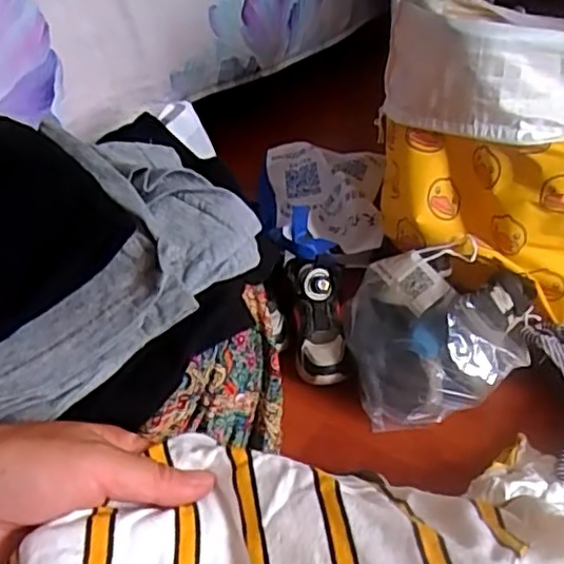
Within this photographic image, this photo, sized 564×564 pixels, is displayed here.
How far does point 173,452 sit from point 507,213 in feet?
2.437

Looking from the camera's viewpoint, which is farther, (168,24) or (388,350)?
(168,24)

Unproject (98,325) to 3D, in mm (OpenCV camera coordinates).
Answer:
(-92, 22, 338)

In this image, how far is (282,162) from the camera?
133.6 cm

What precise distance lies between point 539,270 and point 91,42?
0.873 metres

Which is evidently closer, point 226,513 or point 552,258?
point 226,513

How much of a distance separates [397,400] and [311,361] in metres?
0.142

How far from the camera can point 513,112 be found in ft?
2.810

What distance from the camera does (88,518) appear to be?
0.264m

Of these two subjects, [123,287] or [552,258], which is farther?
[552,258]

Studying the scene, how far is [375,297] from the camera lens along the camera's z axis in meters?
0.918

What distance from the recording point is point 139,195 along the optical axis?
37.5 centimetres

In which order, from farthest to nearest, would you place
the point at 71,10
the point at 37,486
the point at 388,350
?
the point at 71,10 > the point at 388,350 > the point at 37,486

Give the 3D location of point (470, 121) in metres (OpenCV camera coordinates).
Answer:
(0.258, -0.217, 0.881)

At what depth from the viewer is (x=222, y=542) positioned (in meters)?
0.276

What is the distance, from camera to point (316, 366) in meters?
0.894

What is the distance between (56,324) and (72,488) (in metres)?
0.108

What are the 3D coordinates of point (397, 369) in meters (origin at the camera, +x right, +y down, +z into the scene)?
(0.153, 0.115, 0.841)

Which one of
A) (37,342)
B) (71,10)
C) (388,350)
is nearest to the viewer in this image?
(37,342)

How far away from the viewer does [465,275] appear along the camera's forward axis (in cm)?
98.0

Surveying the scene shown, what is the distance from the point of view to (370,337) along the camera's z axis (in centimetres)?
88.1

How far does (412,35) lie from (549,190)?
11.43 inches

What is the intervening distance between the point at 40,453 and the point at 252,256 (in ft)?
0.548
